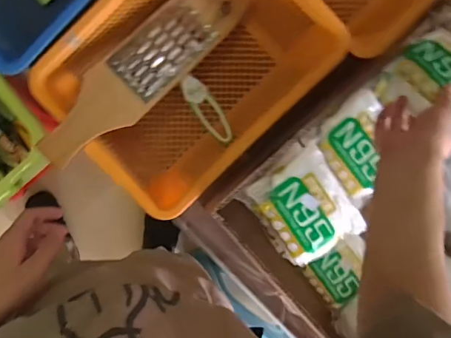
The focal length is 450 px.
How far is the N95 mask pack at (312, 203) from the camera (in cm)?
62.7
